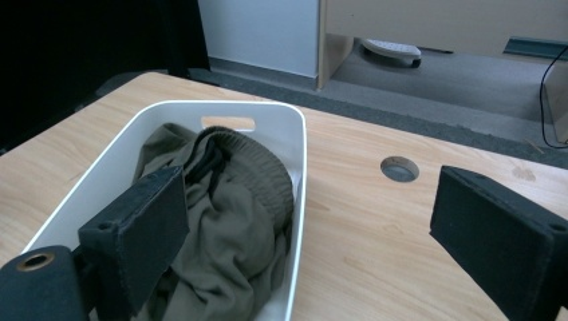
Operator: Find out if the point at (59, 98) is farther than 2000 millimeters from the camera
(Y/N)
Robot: N
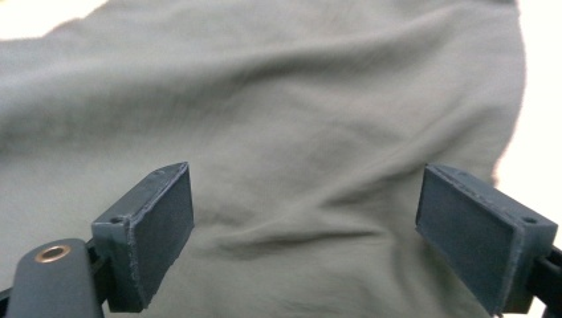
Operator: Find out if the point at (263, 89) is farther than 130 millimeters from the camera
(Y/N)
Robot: Y
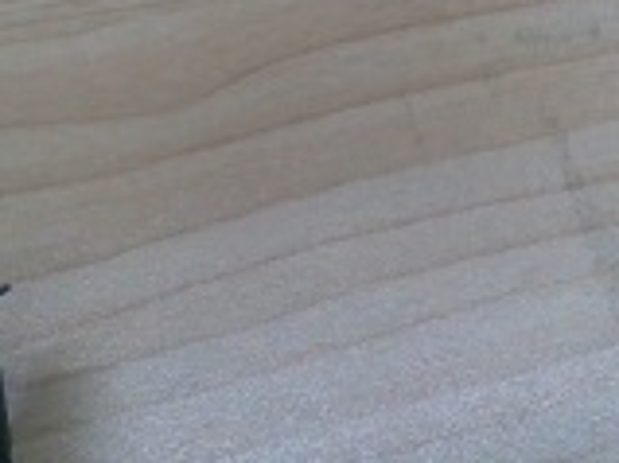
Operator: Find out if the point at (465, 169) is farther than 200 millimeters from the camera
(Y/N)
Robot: N
